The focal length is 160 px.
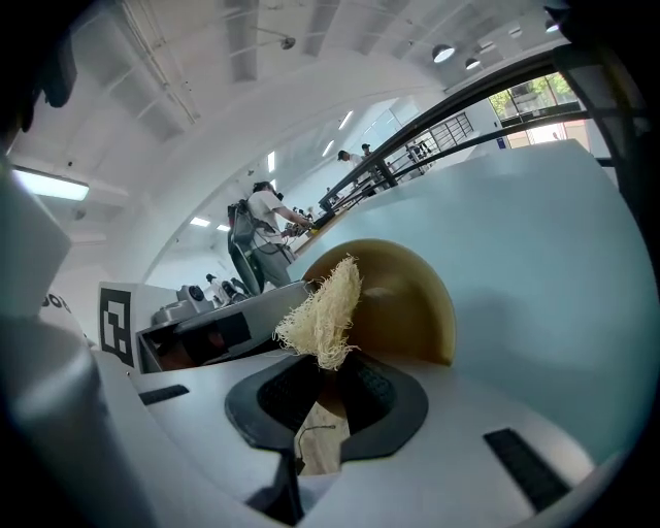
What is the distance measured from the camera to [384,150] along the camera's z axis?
34.31 inches

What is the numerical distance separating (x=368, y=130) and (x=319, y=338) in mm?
6832

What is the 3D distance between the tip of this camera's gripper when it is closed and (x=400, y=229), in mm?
384

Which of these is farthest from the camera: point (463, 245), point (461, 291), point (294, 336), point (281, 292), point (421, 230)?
point (421, 230)

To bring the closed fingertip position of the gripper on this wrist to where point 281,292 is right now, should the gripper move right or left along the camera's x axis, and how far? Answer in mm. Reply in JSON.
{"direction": "left", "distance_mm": 32}

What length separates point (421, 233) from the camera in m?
0.317

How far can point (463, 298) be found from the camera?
0.487 feet

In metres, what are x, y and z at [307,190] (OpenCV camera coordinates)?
(-0.900, -2.843, 5.601)

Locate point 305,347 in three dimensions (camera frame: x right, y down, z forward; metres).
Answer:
(-0.016, 0.052, 0.091)

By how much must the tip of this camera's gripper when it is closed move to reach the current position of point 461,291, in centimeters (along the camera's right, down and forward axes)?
(16.6, -2.0, 5.0)

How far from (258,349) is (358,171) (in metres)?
1.503

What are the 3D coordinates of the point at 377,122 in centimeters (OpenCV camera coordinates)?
(161.9, -494.3, 417.1)

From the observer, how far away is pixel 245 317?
0.100m

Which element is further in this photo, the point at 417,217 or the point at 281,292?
the point at 417,217

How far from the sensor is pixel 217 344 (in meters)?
0.090

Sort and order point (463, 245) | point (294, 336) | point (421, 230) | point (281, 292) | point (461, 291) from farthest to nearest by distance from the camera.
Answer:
point (421, 230)
point (463, 245)
point (461, 291)
point (281, 292)
point (294, 336)

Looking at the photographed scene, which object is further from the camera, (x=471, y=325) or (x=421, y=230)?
(x=421, y=230)

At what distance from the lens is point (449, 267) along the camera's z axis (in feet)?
0.649

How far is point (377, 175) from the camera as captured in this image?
272.2cm

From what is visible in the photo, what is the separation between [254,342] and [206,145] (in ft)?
9.912

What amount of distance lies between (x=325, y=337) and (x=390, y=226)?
0.450 m

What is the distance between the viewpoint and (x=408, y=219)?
0.412 meters

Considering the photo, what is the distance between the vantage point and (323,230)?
147.3cm

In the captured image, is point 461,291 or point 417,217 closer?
point 461,291

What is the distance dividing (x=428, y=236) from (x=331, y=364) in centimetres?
30.9

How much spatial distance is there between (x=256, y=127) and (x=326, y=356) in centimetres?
317.5
